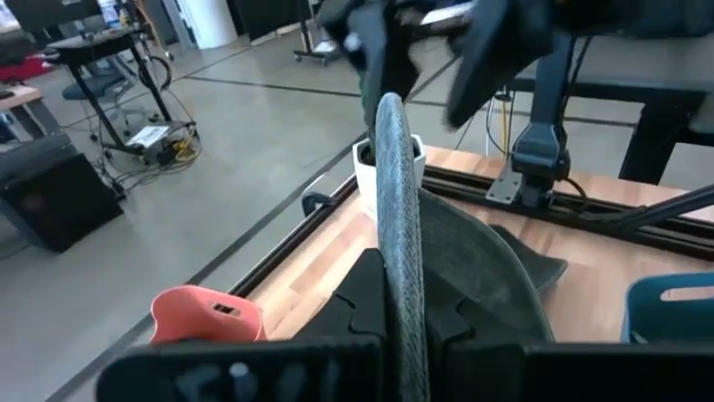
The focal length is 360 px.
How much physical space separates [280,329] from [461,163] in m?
0.680

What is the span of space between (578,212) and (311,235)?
0.582m

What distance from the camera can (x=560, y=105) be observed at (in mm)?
587

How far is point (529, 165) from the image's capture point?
2.119ft

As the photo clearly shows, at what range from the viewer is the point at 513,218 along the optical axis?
815 mm

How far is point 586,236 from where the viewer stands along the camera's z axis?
2.447 feet

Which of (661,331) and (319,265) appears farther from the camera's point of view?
(319,265)

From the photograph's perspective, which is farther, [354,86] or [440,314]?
[354,86]

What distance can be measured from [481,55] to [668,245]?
0.714 metres

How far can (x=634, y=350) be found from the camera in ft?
0.118

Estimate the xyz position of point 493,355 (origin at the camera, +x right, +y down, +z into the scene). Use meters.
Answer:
(0.017, 0.019, 0.046)

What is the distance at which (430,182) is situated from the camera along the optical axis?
0.955 m

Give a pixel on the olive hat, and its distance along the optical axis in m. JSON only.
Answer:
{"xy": [392, 251], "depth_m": 0.089}

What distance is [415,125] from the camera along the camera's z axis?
3.246m

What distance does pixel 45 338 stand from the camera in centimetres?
177.8

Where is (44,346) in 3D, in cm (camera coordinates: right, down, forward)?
(-153.9, 68.8, 174.1)

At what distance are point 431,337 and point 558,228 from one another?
81.8cm

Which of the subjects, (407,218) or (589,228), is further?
(589,228)
